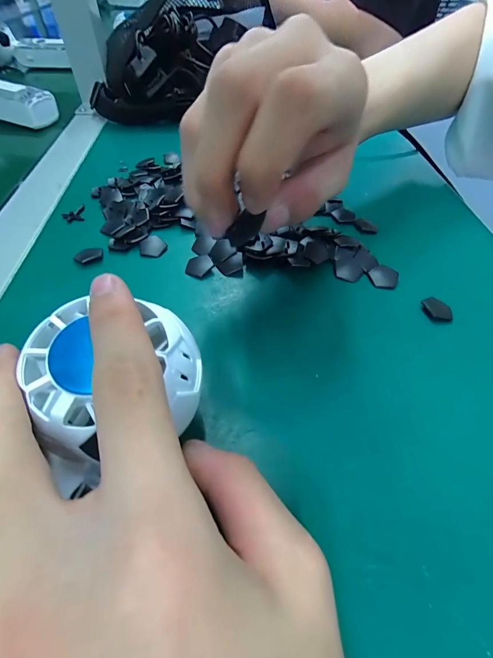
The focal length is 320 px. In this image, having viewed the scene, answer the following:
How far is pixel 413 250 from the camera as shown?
27.2 centimetres

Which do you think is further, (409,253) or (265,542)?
(409,253)

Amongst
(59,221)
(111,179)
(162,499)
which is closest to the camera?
(162,499)

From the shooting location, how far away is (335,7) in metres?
0.562

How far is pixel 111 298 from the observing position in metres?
0.100

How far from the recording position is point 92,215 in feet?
0.843

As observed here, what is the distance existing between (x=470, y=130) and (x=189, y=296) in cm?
26.5

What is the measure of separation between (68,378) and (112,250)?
0.151 metres

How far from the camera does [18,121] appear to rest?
37.3cm

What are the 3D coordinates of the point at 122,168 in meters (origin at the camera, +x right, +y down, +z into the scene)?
(-0.118, -0.153, 0.309)

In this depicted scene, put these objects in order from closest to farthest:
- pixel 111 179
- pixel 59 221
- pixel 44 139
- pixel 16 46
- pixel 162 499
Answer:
1. pixel 162 499
2. pixel 59 221
3. pixel 111 179
4. pixel 44 139
5. pixel 16 46

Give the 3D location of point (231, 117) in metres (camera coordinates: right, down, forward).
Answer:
(-0.005, -0.068, 0.104)

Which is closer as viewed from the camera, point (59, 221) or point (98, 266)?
point (98, 266)

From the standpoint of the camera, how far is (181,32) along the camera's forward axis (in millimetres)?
353

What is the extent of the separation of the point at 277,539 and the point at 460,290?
264 millimetres

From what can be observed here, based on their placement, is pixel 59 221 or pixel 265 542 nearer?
pixel 265 542

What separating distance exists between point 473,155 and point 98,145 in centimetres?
35.5

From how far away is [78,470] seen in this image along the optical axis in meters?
0.103

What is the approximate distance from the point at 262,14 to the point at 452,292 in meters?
0.463

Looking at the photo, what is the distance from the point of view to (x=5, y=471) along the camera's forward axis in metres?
0.073

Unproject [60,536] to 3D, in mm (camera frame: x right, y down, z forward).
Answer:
(-37, 42, 65)

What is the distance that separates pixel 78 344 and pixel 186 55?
1.378ft

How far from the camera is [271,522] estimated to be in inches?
3.54
